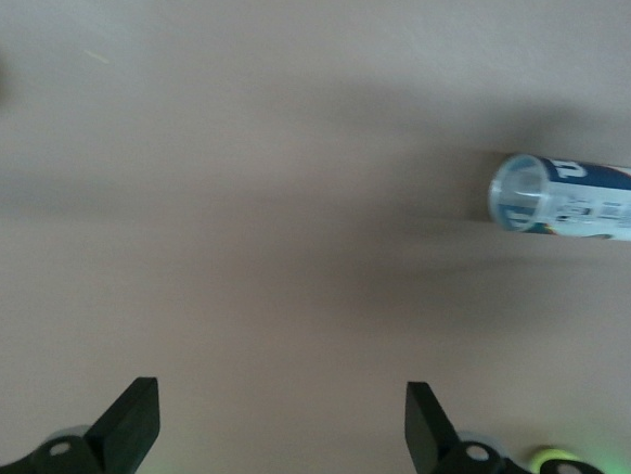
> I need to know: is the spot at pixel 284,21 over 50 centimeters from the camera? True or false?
false
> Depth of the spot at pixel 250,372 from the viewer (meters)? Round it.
0.49 meters
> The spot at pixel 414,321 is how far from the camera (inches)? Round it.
20 inches
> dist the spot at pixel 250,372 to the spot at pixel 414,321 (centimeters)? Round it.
20 centimeters
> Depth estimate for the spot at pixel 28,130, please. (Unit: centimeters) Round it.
35 centimeters
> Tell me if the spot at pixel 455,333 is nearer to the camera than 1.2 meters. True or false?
true
